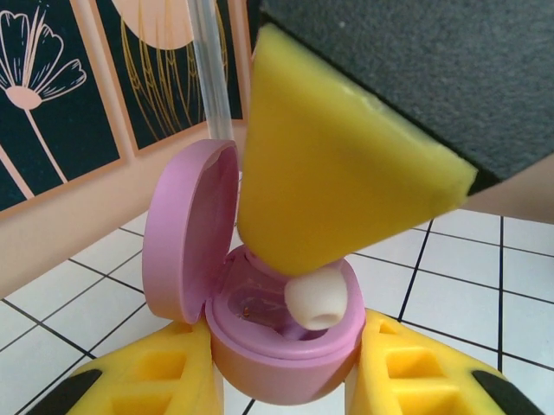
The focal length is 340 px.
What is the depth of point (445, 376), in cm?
6.1
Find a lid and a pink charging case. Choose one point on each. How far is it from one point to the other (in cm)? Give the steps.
Lid: pixel (179, 276), depth ≈ 6.5 cm
Pink charging case: pixel (281, 363), depth ≈ 6.8 cm
Difference across the image ≈ 2.7 cm
Depth difference = 6.8 - 6.5 = 0.3 cm
Distance = √(difference across the image² + depth difference²) = √(2.7² + 0.3²) = 2.7 cm
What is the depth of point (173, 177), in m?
0.07
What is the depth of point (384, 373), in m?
0.06
